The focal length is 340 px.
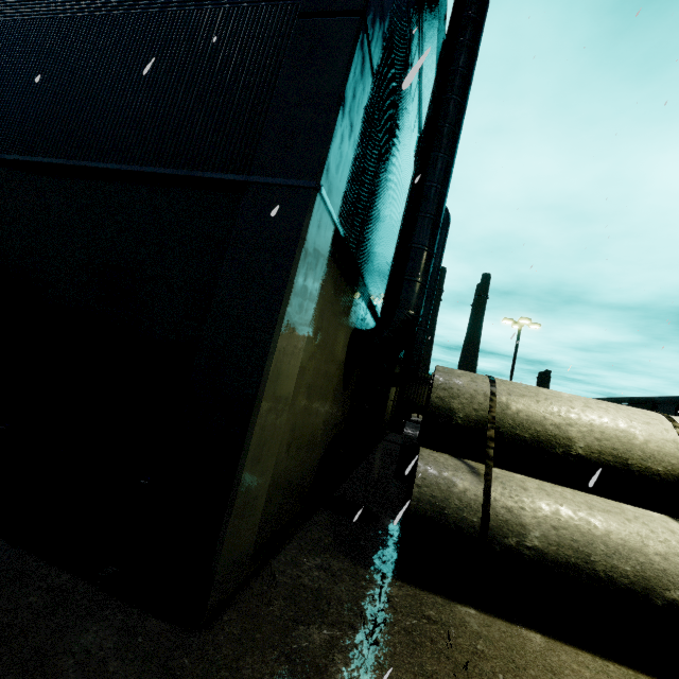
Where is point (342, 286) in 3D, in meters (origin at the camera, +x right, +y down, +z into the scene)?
(0.05, -1.05, 6.79)

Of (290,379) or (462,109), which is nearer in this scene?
(290,379)

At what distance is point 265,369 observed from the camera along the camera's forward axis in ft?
12.8

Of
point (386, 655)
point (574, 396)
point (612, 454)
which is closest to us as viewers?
point (386, 655)

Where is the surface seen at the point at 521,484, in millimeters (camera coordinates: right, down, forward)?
(3130, 2491, 5840)

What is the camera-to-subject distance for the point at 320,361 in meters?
6.43

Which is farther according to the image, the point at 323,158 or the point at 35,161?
the point at 35,161

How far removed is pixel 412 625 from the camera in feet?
14.5

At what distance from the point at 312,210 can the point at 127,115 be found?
3.82m

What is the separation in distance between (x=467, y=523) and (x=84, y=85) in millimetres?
9619

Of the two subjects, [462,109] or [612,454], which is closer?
[612,454]

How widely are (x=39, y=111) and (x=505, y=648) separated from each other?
10.9m

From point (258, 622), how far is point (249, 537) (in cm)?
86

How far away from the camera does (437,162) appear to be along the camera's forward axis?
28.1 ft

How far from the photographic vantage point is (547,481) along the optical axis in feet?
20.9

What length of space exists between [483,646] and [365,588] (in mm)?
1620

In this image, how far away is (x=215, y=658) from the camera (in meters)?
3.26

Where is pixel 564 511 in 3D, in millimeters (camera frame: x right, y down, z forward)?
(3582, 2739, 5395)

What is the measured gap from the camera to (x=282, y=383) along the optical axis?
14.3 feet

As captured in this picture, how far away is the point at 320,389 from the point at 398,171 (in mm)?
7001

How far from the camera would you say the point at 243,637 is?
359 centimetres

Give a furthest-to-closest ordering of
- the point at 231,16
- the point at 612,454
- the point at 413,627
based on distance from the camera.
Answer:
the point at 612,454 → the point at 231,16 → the point at 413,627

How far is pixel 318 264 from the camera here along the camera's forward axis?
471 centimetres
